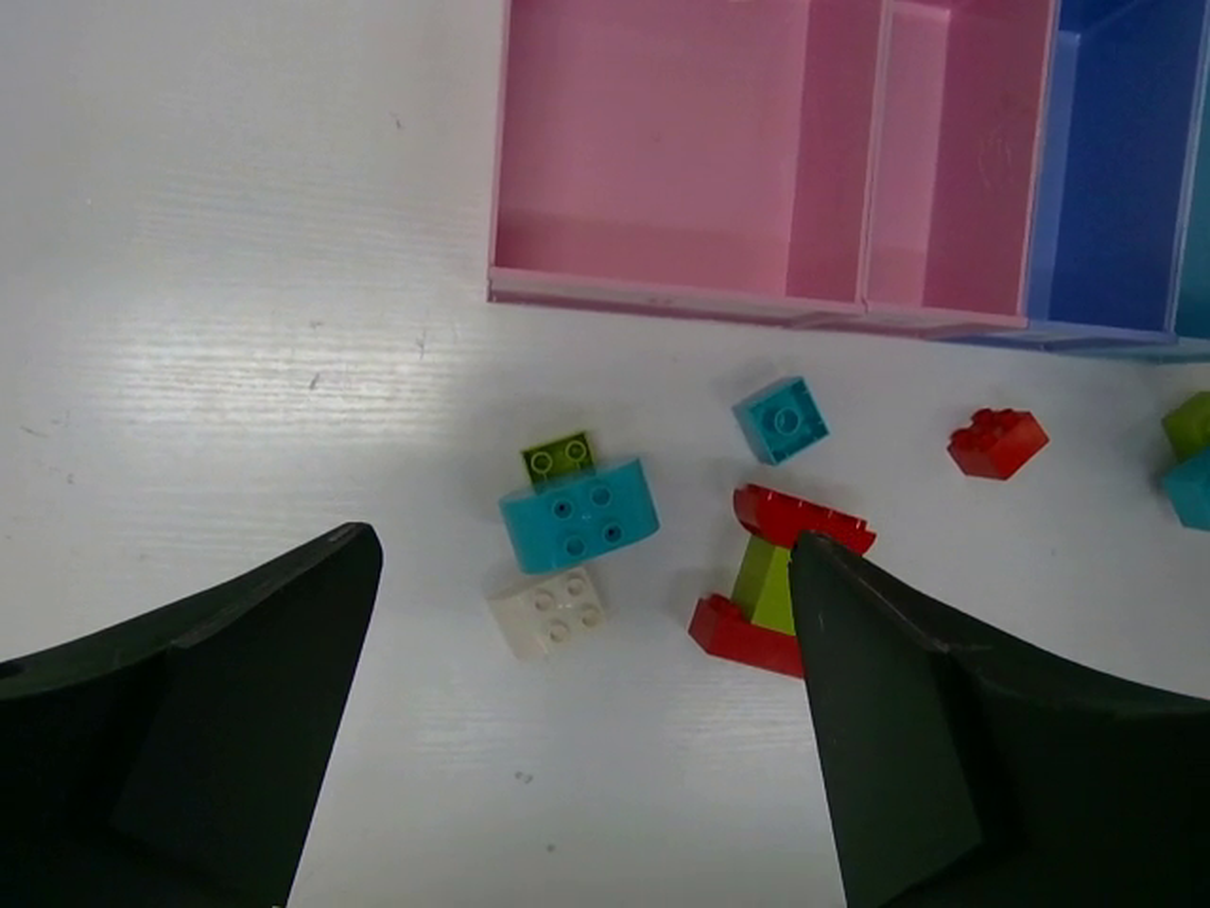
Which way the large teal brick @ (x=581, y=515) moves to reach the lone small red brick @ (x=997, y=441), left or right in the image: right.
direction to move the lone small red brick @ (x=997, y=441) to reach the whitish brick @ (x=549, y=613), left or right: left
With respect to the whitish brick @ (x=549, y=613), the small teal square brick @ (x=783, y=420) is positioned to the right in the frame.
The side of the image the lone small red brick @ (x=997, y=441) must move toward to reach the small yellow-green brick @ (x=556, y=458) is the left.
Looking at the image, the small teal square brick @ (x=783, y=420) is positioned relative to the whitish brick @ (x=549, y=613) in this vertical direction: up.
